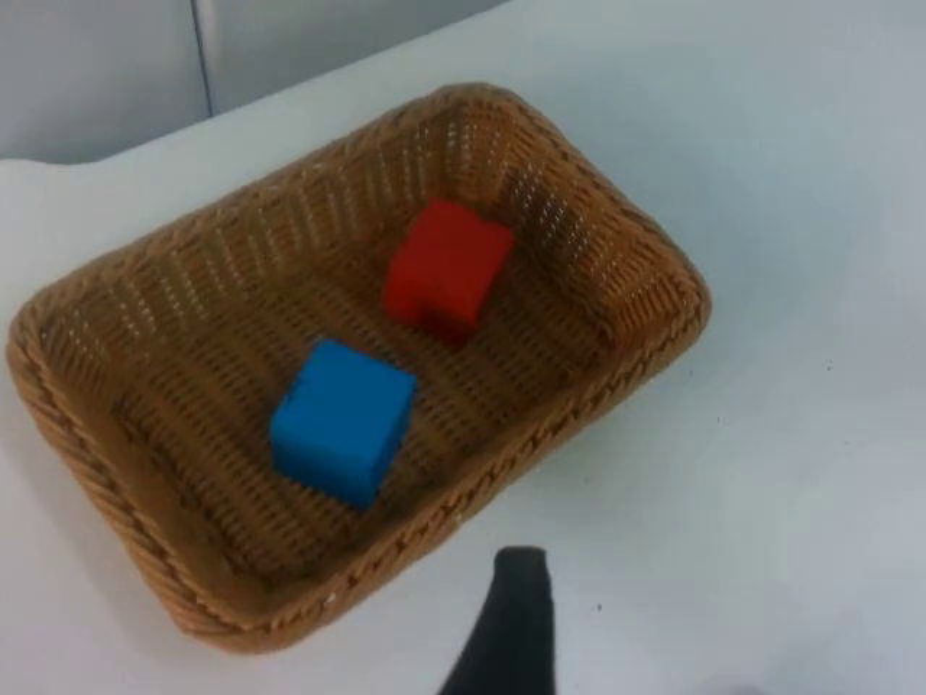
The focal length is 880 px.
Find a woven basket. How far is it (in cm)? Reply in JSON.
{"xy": [155, 361], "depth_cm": 43.8}
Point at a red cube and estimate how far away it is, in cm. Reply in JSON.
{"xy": [449, 261], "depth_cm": 43.3}
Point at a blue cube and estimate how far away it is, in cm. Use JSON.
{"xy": [339, 426], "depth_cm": 38.0}
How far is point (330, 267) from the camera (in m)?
0.48
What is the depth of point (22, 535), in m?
0.40
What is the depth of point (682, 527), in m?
0.45
